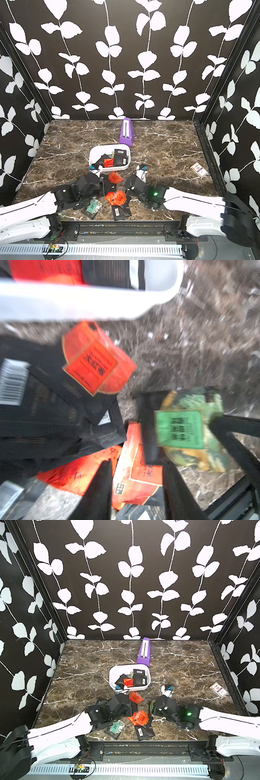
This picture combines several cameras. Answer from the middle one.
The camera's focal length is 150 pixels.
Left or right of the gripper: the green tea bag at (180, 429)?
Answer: Right.
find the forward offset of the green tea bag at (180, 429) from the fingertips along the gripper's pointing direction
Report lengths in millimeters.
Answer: 47 mm.
